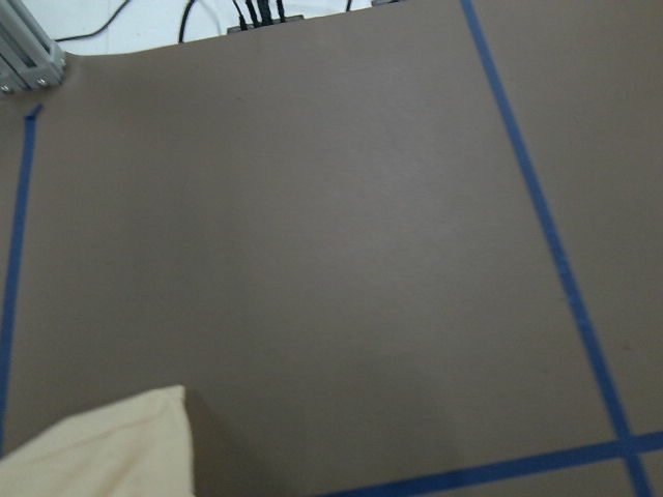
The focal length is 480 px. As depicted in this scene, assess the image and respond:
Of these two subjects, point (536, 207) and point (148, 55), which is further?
point (148, 55)

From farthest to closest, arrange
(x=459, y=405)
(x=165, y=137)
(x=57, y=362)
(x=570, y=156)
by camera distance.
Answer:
1. (x=165, y=137)
2. (x=570, y=156)
3. (x=57, y=362)
4. (x=459, y=405)

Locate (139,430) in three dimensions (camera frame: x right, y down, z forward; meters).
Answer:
(-0.125, 0.118, 0.308)

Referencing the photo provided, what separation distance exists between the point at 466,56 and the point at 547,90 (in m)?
0.074

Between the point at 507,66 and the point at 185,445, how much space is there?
1.260 feet

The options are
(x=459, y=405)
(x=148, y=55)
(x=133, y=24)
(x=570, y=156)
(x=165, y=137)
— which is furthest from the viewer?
(x=133, y=24)

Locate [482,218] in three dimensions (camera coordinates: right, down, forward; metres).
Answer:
(0.110, -0.021, 0.353)

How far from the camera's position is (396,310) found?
0.331m

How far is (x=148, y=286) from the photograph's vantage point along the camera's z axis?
13.84 inches

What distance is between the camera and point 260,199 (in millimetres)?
374

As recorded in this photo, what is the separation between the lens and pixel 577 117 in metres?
0.381

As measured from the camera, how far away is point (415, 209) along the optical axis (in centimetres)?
36.0

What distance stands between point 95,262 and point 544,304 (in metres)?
0.326

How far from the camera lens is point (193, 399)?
0.318 metres

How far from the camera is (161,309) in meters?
0.344

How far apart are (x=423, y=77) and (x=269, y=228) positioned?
0.187 meters

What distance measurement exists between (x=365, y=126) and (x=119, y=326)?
242mm

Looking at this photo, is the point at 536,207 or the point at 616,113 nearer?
the point at 536,207

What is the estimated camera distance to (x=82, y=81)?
43.6 centimetres

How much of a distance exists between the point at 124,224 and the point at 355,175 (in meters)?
0.185

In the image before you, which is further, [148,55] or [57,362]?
[148,55]

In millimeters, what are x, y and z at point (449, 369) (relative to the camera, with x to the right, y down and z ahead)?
(76, 80, 313)

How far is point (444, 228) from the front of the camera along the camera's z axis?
352 millimetres
